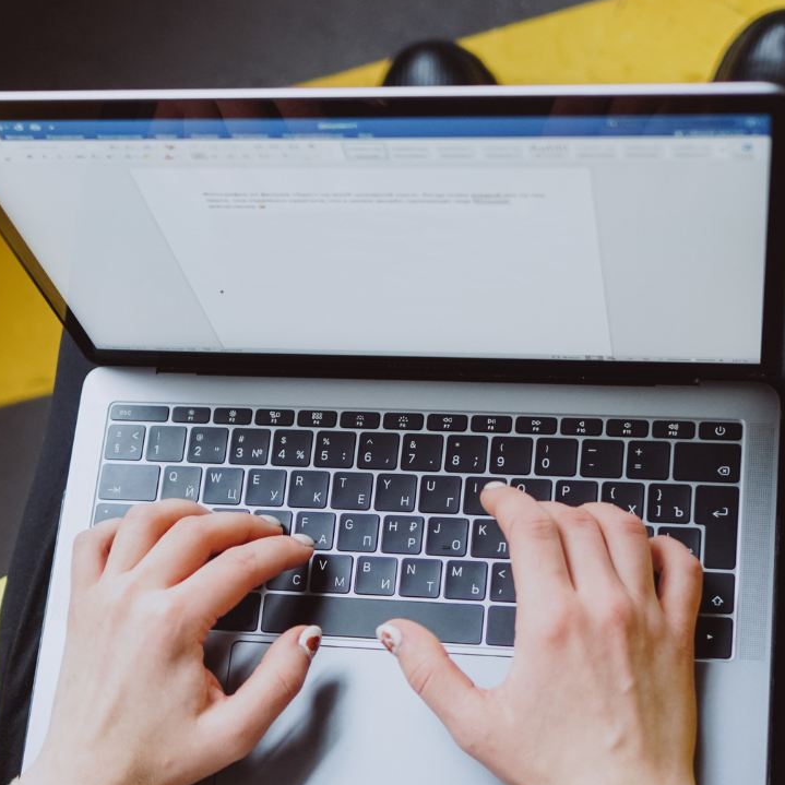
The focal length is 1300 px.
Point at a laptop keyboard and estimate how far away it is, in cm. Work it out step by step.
Position in the image: (423, 503)
Edge pixels: (97, 488), (737, 519)
Apparent size = √((737 - 97)² + (519 - 488)²) = 641 px
True size ≈ 27.3 cm
Depth = focal length × true size / apparent size = 1300 × 27.3 / 641 = 55.4 cm
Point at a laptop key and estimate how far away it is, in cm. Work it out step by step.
Position in the image: (371, 615)
Edge pixels: (265, 610), (482, 620)
Apparent size = √((482 - 265)² + (620 - 610)²) = 217 px
True size ≈ 9.1 cm
Depth = focal length × true size / apparent size = 1300 × 9.1 / 217 = 54.5 cm
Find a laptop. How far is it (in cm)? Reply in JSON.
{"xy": [415, 399], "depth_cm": 56.7}
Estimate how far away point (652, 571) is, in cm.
51.8
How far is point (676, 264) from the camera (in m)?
0.481
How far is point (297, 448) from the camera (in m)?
0.572
